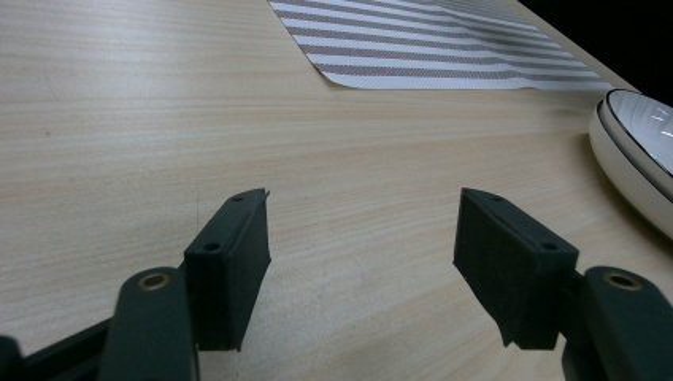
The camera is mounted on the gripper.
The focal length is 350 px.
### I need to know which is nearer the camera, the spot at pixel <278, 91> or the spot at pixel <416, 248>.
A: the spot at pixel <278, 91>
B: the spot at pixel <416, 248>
B

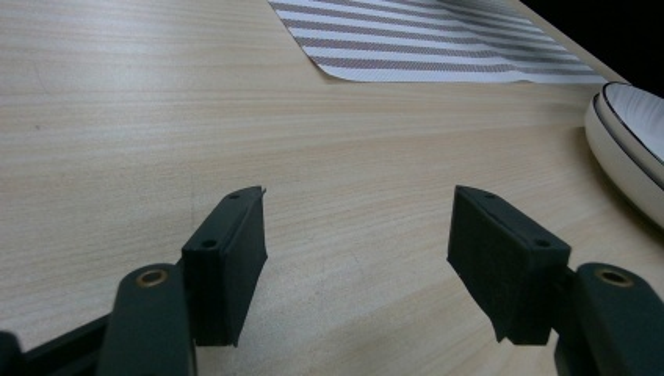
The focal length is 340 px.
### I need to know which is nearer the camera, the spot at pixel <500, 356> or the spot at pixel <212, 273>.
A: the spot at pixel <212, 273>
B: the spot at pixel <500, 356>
A

